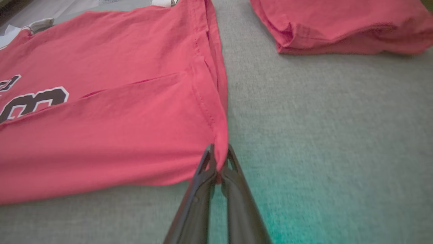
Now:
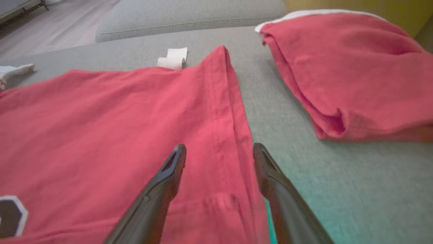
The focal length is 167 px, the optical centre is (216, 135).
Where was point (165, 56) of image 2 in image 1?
[159, 5]
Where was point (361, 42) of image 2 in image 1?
out of view
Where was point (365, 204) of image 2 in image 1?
[306, 92]
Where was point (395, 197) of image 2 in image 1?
[334, 88]
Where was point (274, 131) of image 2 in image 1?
[243, 50]
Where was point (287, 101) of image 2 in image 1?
[259, 30]
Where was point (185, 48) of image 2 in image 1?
out of view
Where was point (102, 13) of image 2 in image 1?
out of view
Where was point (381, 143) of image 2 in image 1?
[332, 55]
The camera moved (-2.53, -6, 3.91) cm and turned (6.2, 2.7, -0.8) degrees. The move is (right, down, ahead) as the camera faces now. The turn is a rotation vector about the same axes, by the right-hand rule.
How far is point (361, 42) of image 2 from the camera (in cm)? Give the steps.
In image 1: out of view, so can't triangulate
Depth ≈ 13.0 cm
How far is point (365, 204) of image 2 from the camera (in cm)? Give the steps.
In image 1: (306, 92)
Lens distortion: too large to triangulate
Depth ≈ 9.8 cm
